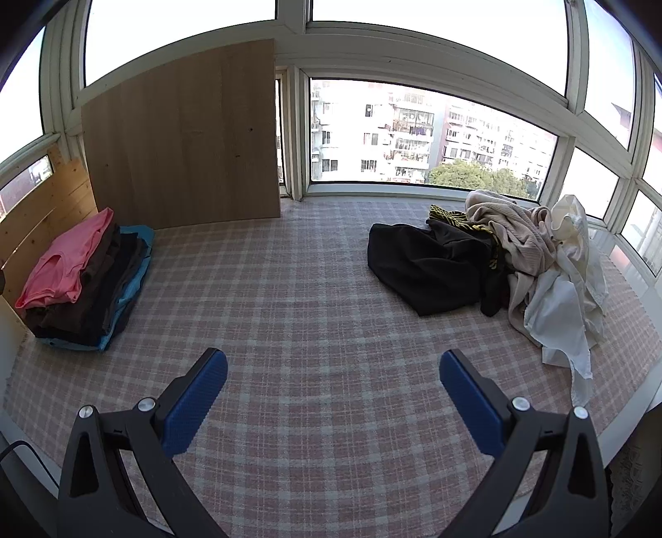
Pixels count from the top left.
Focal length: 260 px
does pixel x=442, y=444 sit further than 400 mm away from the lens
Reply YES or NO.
NO.
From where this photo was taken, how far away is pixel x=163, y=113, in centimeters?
37.4 cm.
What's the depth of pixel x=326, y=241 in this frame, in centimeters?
49.2 cm.
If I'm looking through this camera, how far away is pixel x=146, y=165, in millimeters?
434 mm.
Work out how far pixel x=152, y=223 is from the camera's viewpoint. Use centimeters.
52.0 cm.
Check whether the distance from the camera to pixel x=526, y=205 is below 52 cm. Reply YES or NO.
NO.
